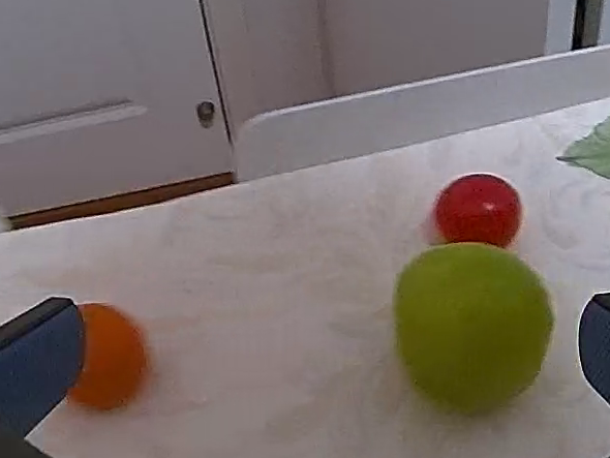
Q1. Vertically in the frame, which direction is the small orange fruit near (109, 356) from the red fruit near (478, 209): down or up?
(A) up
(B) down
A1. (B)

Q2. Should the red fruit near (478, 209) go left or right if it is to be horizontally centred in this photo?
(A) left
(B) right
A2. (A)

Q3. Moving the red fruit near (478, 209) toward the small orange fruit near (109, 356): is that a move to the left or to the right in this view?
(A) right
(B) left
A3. (B)

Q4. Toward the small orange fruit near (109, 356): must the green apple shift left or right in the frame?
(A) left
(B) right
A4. (A)

